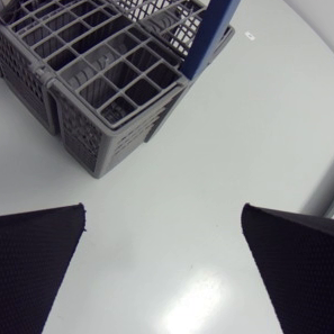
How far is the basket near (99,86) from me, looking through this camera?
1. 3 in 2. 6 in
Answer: 2
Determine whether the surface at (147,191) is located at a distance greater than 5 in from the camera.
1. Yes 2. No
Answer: 1
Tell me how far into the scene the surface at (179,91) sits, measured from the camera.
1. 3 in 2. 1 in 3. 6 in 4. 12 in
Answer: 3
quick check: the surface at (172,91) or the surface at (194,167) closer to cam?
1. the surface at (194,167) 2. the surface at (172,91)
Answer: 2
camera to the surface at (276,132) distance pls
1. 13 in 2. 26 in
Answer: 1
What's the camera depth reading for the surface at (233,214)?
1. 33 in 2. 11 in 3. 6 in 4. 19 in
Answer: 2
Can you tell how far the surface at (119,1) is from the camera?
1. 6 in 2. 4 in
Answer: 1
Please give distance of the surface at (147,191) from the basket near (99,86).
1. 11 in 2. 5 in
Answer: 2
